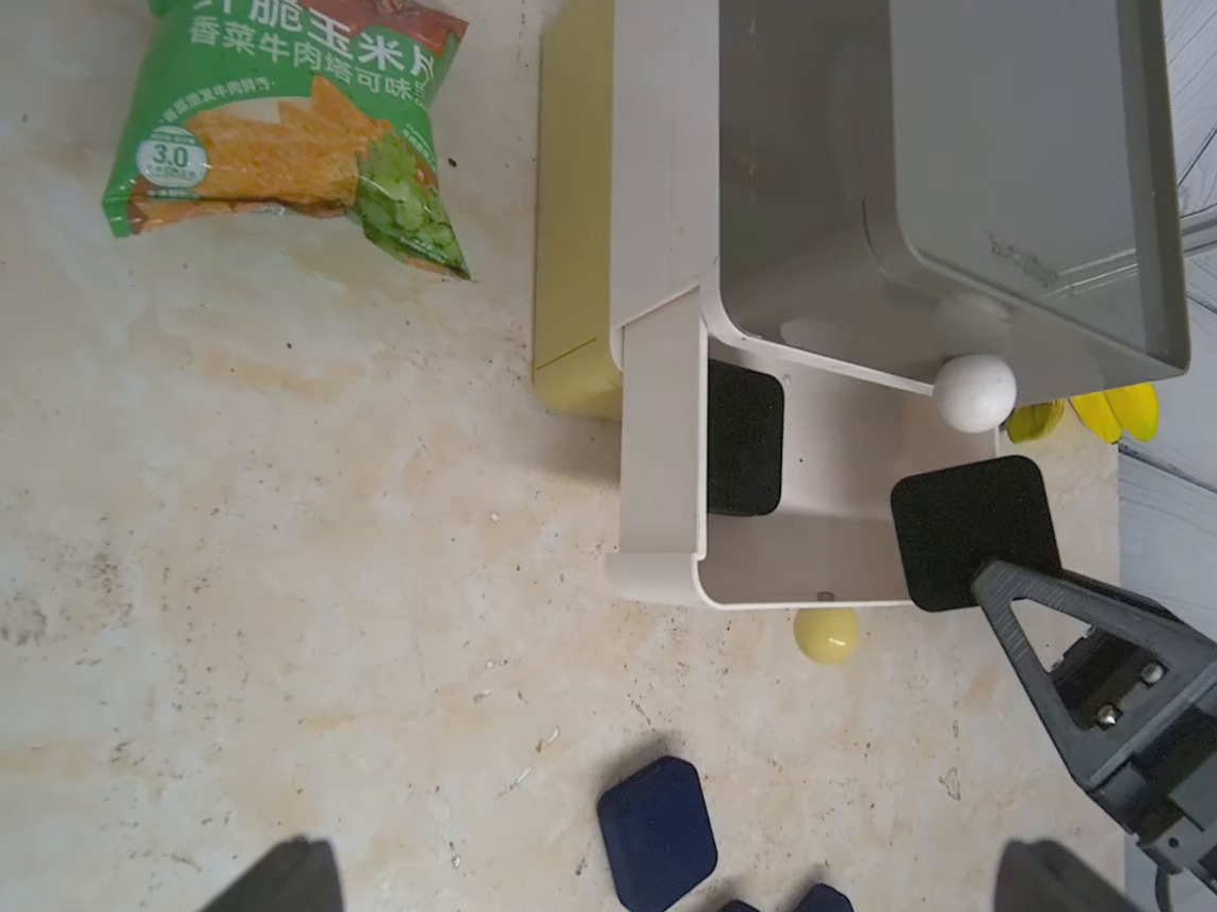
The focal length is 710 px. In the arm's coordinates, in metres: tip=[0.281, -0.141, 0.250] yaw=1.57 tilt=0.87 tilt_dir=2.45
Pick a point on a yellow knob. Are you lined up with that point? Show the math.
Yellow knob: pixel (816, 637)
Going straight down, the gripper lands at: (283, 674)
Offset right in the picture ≈ 0.188 m
Offset up in the picture ≈ 0.012 m
Picture right, in the arm's axes = (cos(yaw), sin(yaw)) = (cos(1.57), sin(1.57)) = (0.001, 1.000)
Picture up, in the arm's axes = (-sin(yaw), cos(yaw)) = (-1.000, 0.001)
Move = offset right × picture right + offset up × picture up = 0.188 × (0.001, 1.000) + 0.012 × (-1.000, 0.001) = (-0.012, 0.188) m
Target = tip + move = (0.281, -0.141) + (-0.012, 0.188) = (0.269, 0.047) m
Distance to move = √((-0.012)² + 0.188²) = 0.188 m
Lined up (within 0.02 m)? 0.188 ≥ 0.02, so no
